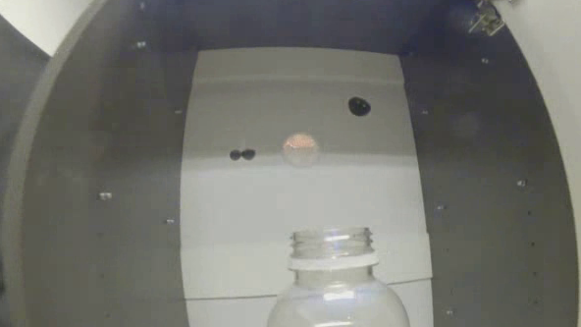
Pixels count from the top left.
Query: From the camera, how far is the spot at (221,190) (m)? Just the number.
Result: 0.423
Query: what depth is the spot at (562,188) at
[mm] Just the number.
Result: 173
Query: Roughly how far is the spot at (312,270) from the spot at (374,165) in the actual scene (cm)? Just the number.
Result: 36.8
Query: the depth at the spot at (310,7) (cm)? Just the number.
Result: 40.5
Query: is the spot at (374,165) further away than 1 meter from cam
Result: no
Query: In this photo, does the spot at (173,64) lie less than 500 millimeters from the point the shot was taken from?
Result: yes
